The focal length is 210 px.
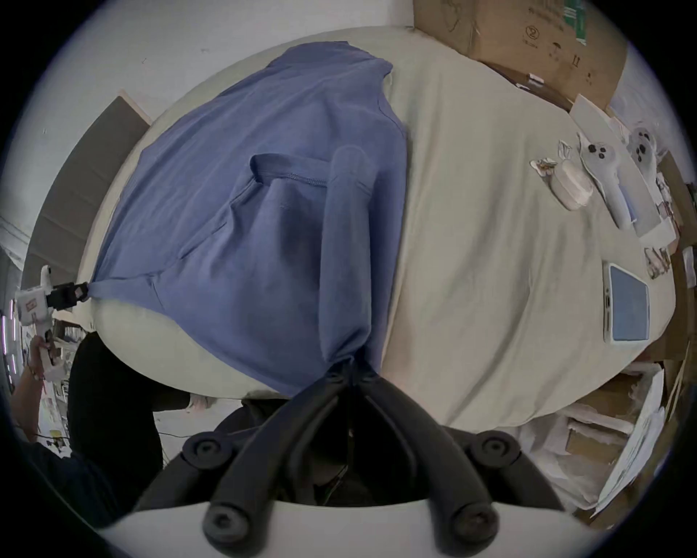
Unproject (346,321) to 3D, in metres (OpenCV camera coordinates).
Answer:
(-0.001, 0.022, 0.105)

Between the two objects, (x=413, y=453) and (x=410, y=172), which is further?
(x=410, y=172)

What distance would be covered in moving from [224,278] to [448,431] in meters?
0.169

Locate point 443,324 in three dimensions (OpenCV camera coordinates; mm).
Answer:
(54, 26, 107)

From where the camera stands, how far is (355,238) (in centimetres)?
11.3

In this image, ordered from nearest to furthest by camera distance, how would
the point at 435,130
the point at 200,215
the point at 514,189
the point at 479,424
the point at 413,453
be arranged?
1. the point at 413,453
2. the point at 479,424
3. the point at 514,189
4. the point at 435,130
5. the point at 200,215

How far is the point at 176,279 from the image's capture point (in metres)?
0.159

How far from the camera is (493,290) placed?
107 millimetres

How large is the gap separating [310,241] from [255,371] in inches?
3.98

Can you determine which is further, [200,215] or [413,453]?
[200,215]

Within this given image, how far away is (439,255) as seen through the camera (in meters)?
0.117

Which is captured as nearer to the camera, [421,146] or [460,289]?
[460,289]

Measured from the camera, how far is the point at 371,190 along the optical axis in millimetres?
129

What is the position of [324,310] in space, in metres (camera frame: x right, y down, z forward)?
(-0.013, 0.017, 0.108)

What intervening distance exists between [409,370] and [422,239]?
0.257 feet

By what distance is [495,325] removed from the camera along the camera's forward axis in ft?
0.332

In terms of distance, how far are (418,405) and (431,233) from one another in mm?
98

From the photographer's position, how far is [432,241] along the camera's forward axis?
12.0 cm

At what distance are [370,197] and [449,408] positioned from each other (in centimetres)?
14.0

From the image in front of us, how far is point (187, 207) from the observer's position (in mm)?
180

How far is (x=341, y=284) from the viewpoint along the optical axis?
0.108m

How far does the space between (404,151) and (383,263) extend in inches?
3.70

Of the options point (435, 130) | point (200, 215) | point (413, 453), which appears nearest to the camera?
point (413, 453)
